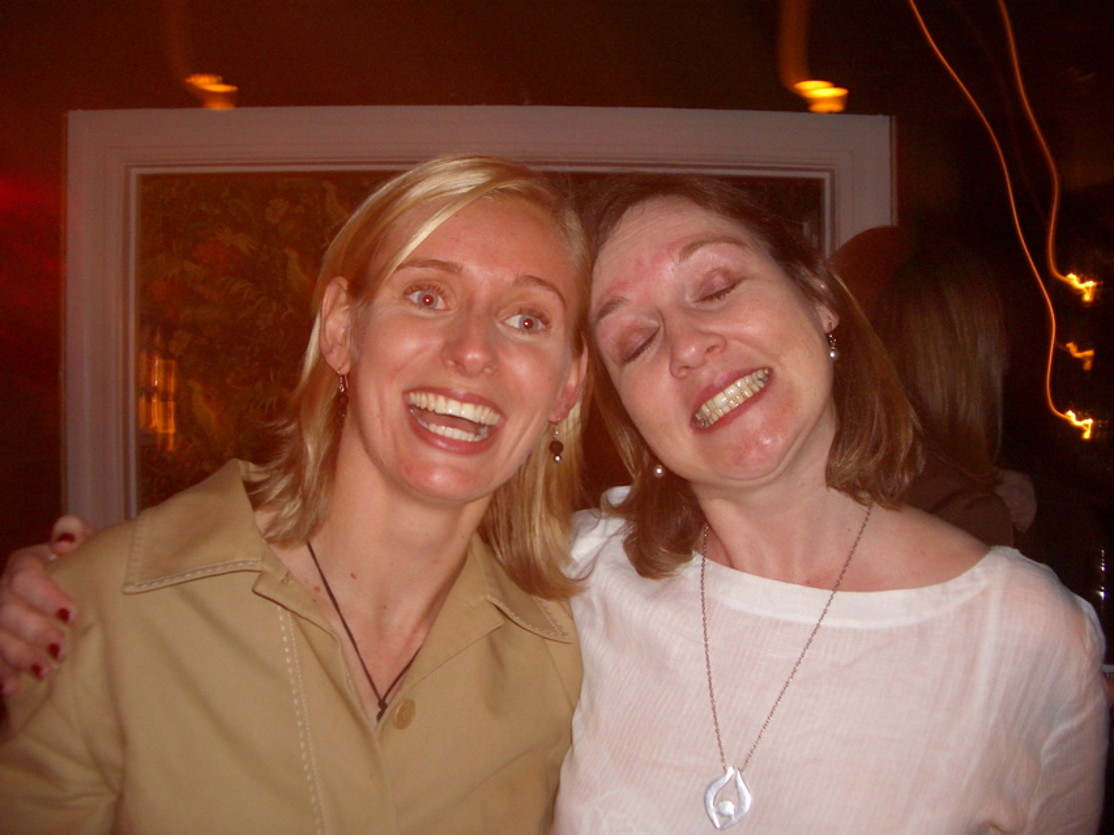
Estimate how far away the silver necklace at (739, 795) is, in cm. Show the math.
Endpoints: (868, 505), (736, 824)
Actual span: about 23.4 cm
Span in the image = sqrt((868 - 736)^2 + (824 - 505)^2) = 345 px
Focal length: about 1130 px
Distance from the camera = focal length * actual span / span in the image = 1130 * 23.4 / 345 = 76.6 cm
